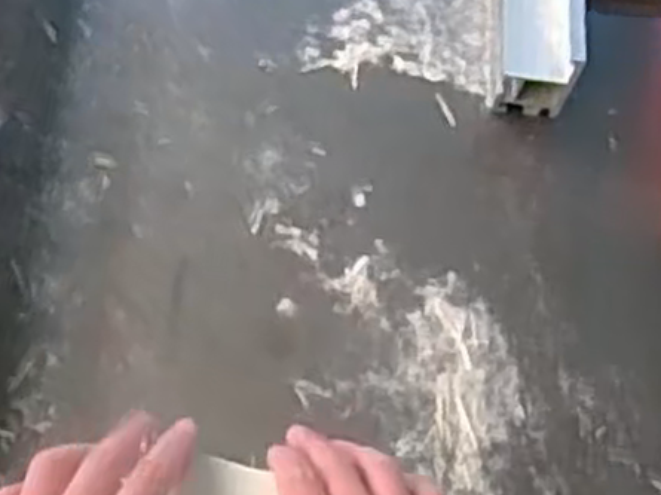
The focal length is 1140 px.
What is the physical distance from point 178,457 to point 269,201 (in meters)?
0.233

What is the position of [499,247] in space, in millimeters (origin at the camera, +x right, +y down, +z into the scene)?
(109, -1, 738)

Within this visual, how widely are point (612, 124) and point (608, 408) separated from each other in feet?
0.648

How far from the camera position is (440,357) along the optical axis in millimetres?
708

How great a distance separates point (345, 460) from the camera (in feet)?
1.837

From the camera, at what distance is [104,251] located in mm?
714

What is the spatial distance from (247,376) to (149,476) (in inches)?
6.90

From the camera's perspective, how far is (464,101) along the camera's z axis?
77.6cm

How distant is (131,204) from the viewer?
725mm

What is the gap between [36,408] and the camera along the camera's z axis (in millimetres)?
679

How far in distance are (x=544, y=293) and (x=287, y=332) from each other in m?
0.166

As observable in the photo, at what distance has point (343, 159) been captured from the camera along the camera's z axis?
747 mm

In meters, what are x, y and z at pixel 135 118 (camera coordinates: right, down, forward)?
(-0.127, -0.085, 0.740)

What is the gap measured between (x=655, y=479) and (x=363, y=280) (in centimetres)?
21.0

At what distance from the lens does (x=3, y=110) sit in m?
0.733

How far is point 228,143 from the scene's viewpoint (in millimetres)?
745

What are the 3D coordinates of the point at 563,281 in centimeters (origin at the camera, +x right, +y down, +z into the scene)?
(15.0, 2.1, 73.6)

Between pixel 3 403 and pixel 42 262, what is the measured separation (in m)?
0.088
